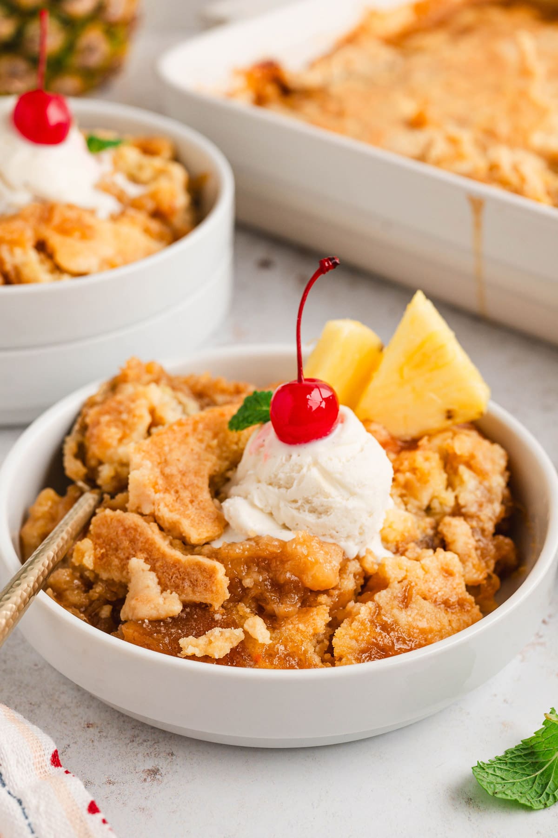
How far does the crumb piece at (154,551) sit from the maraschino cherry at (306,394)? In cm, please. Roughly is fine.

6 cm

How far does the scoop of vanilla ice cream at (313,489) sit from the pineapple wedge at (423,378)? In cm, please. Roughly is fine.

6 cm

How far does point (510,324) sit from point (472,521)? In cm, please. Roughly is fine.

17 cm

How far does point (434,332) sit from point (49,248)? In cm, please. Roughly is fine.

15 cm

